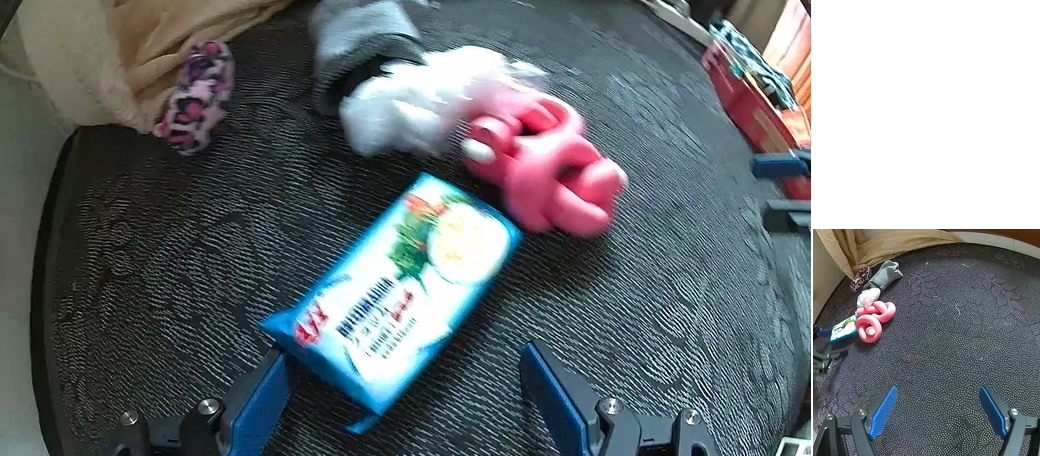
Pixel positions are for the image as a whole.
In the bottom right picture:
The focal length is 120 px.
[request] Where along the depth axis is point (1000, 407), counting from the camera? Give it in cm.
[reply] 6.7 cm
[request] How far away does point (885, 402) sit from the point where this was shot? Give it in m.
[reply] 0.086 m
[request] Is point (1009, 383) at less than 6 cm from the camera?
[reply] No
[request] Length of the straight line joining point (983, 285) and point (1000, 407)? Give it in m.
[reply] 0.214 m
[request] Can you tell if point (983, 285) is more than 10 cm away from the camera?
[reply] Yes
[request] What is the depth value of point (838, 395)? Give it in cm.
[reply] 18.6 cm
